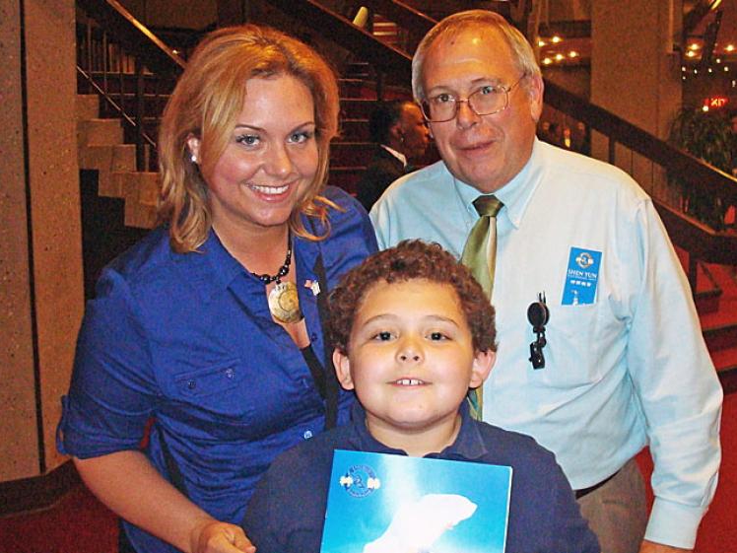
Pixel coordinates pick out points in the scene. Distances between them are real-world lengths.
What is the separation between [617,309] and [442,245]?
0.44m

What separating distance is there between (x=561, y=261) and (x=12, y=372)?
3.17 m

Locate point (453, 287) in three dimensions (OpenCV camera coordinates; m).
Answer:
(0.16, 0.02, 1.71)

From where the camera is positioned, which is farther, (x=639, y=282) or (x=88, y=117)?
(x=88, y=117)

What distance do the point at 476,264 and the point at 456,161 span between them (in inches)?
10.0

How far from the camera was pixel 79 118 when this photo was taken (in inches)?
247

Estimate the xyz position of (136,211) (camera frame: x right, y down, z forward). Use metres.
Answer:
(-1.42, -0.40, 5.68)

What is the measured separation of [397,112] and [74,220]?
7.15ft

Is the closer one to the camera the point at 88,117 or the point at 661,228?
the point at 661,228

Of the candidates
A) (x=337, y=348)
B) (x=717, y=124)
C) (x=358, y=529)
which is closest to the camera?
(x=358, y=529)

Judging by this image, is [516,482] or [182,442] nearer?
[516,482]

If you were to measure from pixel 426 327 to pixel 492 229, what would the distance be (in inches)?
22.9

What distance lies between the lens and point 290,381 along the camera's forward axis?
1863mm

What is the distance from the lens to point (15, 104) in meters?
4.25

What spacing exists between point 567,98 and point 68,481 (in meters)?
4.21

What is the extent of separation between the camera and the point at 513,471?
161 cm

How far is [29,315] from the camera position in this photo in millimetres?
4387

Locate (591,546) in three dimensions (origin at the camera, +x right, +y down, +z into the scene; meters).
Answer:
(0.39, 0.48, 1.63)

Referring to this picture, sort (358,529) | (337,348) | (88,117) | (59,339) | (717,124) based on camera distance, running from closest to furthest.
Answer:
(358,529), (337,348), (59,339), (88,117), (717,124)

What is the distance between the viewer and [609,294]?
2061 millimetres

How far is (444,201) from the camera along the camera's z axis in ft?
7.53

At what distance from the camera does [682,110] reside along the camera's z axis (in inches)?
377

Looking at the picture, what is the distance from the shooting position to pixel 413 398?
1552mm
